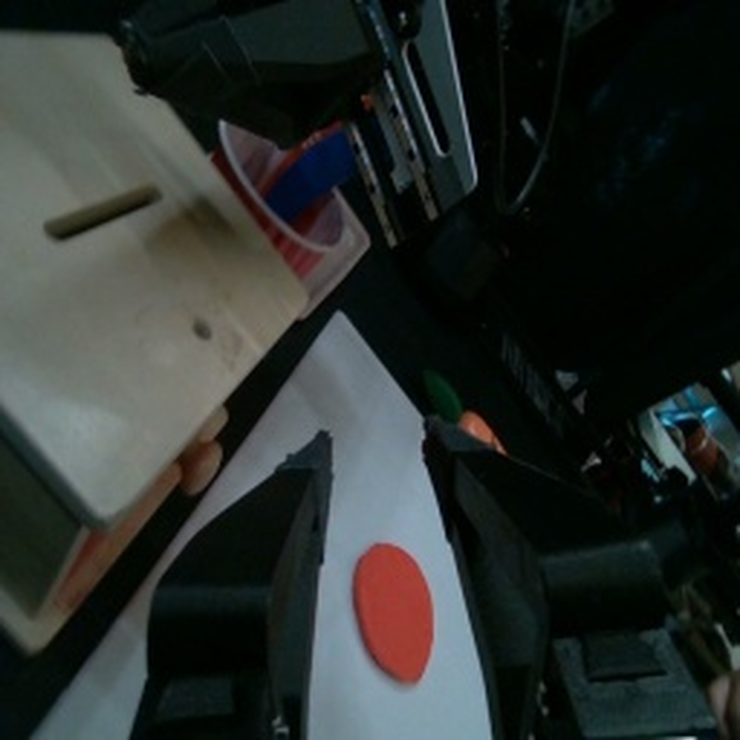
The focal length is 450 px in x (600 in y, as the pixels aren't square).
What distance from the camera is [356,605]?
284 mm

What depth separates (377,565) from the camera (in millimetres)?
308

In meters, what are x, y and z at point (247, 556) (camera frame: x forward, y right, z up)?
(0.080, -0.022, -0.024)

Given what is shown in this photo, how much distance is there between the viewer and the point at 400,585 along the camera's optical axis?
0.313 m

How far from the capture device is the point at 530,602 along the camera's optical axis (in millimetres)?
79

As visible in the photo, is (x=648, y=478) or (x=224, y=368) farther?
(x=648, y=478)

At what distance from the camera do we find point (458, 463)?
0.112 metres

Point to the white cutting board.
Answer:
(319, 391)

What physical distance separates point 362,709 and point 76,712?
0.473 feet

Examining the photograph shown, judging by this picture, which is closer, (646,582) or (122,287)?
(646,582)

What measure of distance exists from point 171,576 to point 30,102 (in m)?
0.166

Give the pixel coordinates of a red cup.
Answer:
[258, 177]

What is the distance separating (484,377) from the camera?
1.910ft

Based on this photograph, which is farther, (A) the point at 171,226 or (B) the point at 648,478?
(B) the point at 648,478

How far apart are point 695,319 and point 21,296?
0.805m

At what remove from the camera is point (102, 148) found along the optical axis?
18.0 cm

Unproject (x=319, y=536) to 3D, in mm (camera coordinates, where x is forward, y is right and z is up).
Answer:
(123, -15, -33)

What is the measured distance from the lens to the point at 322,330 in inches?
15.74

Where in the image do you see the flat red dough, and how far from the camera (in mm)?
(394, 614), 297 mm

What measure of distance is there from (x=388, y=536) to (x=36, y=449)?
248 millimetres
